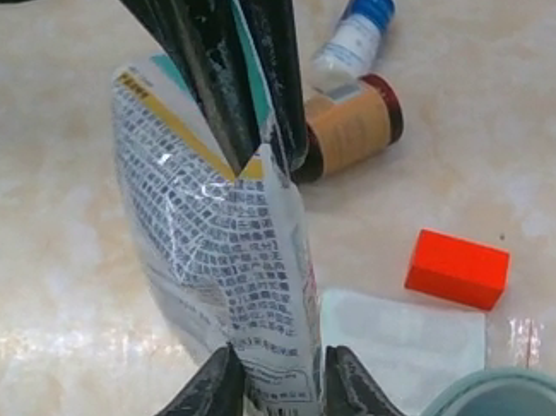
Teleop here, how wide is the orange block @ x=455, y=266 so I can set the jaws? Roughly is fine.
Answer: 0.03 m.
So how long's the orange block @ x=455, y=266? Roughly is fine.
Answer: 0.05 m.
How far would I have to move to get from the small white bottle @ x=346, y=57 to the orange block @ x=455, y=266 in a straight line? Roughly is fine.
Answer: 0.16 m.
